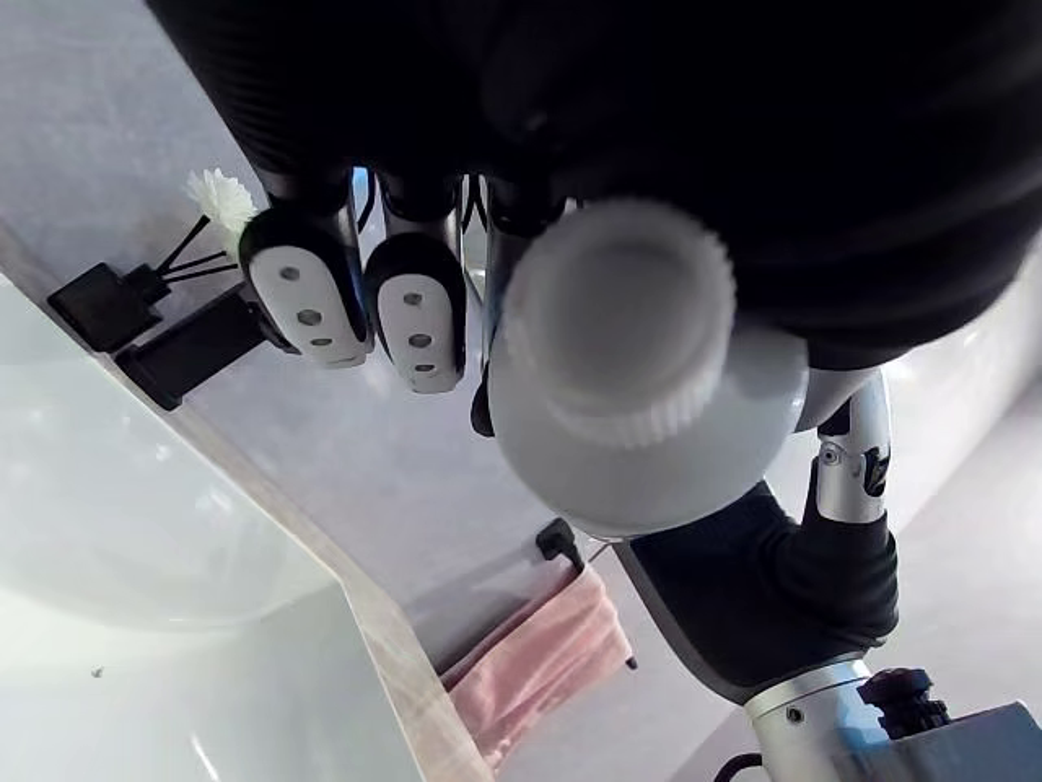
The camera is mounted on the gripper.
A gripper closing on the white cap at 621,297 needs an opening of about 0.030 m.
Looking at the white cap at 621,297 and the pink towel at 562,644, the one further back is the pink towel.
